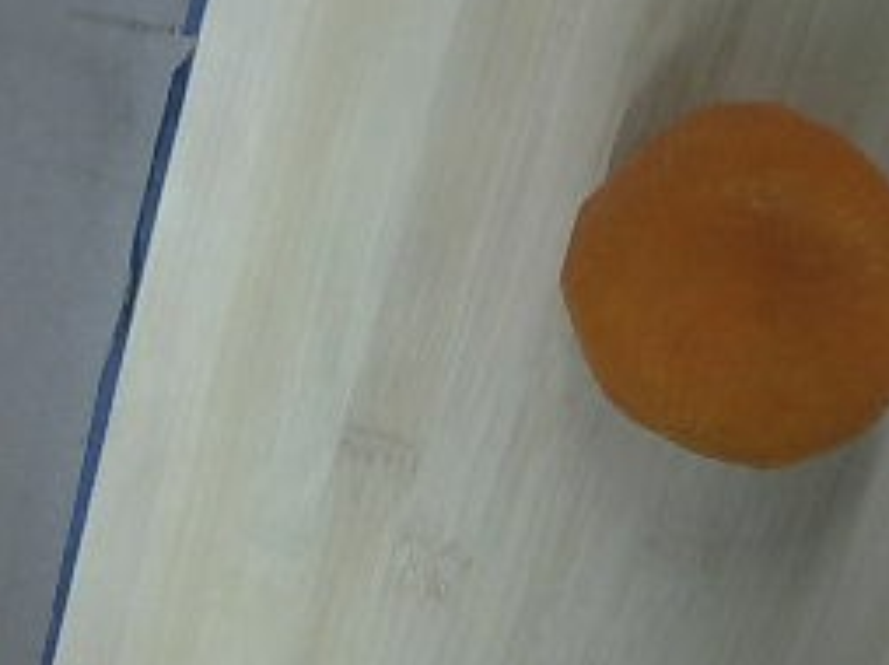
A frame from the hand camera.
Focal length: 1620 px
Q1. What's the distance from my viewpoint to the orange? Use centimeters. Round it.
A1. Around 30 centimetres.

Q2. To pick up the orange, how wide is it across? Use centimeters. Round it.
A2. Around 7 centimetres.

